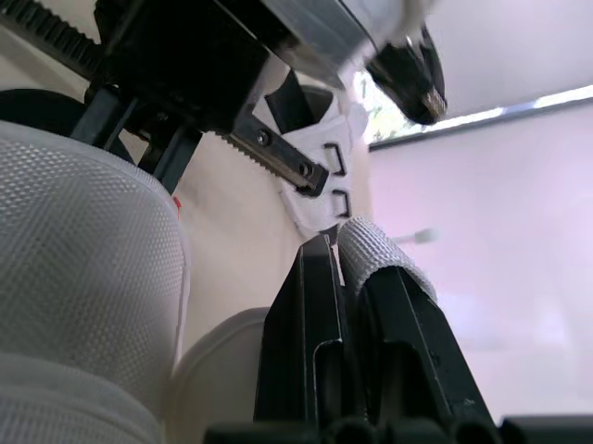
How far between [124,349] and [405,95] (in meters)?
0.092

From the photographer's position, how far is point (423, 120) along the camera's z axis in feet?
0.322

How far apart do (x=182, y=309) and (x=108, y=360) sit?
0.098 feet

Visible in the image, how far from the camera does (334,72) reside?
78 millimetres

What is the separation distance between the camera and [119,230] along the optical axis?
0.085m

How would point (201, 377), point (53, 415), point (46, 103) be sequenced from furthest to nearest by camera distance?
1. point (46, 103)
2. point (201, 377)
3. point (53, 415)

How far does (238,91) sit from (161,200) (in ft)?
0.123

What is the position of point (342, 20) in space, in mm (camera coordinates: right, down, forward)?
(9, -39, 69)

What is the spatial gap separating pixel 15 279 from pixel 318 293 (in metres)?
0.058

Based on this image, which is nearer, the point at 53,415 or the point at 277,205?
the point at 53,415

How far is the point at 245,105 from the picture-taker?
0.346 feet

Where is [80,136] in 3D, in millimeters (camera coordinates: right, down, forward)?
(-57, -23, 95)

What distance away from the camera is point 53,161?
79 mm

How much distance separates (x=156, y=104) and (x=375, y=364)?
90 mm

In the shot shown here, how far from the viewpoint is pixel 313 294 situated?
0.222ft

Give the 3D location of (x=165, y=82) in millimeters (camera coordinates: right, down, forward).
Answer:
(-36, -39, 99)

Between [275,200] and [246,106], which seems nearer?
[246,106]

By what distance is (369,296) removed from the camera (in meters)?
0.066

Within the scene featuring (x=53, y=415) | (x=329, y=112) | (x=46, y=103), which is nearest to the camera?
(x=53, y=415)

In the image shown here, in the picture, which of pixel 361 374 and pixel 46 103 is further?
pixel 46 103

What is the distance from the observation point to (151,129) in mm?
115

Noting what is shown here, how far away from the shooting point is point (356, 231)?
8.5 centimetres
